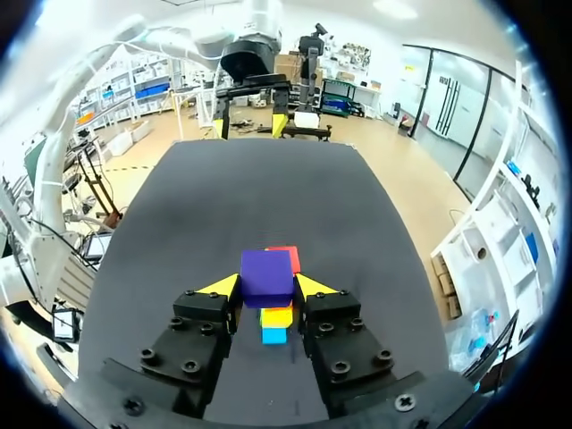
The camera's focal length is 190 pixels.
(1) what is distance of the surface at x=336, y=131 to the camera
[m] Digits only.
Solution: 2.736
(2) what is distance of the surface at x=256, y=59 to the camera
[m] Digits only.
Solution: 0.225
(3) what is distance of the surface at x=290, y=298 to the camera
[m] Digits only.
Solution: 0.098
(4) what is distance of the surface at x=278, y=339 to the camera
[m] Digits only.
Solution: 0.195
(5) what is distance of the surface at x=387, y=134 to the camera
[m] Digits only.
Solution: 3.042
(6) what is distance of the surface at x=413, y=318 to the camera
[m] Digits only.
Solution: 0.222
